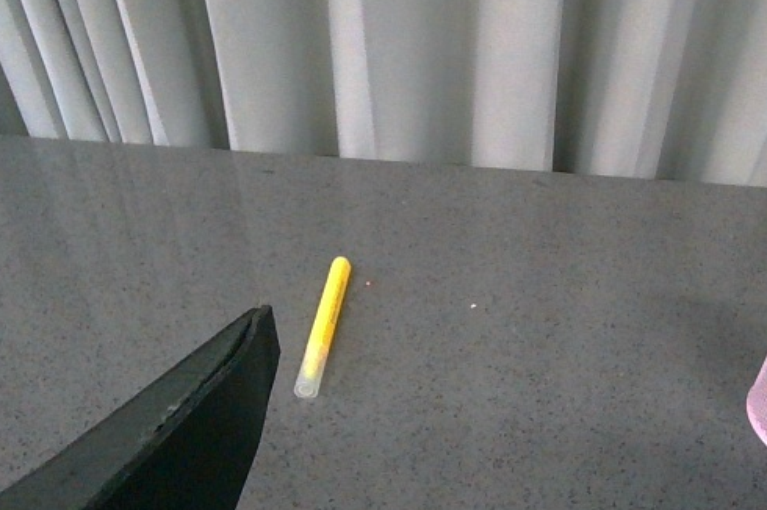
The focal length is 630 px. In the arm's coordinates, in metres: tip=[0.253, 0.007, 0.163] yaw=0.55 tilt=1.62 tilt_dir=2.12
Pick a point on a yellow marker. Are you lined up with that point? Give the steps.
Yellow marker: pixel (312, 371)
Spot straight below the gripper: below the picture
Error right in the picture ≈ -0.103 m
Error up in the picture ≈ 0.234 m
Picture right, in the arm's axes = (cos(yaw), sin(yaw)) = (cos(0.55), sin(0.55)) = (0.853, 0.523)
Picture up, in the arm's axes = (-sin(yaw), cos(yaw)) = (-0.523, 0.853)
Move = error right × picture right + error up × picture up = -0.103 × (0.853, 0.523) + 0.234 × (-0.523, 0.853) = (-0.210, 0.146) m
New position = tip + move = (0.253, 0.007) + (-0.210, 0.146) = (0.043, 0.153) m
Length of the move = √((-0.210)² + 0.146²) = 0.256 m
Lined up (within 0.02 m)? 0.256 ≥ 0.02, so no
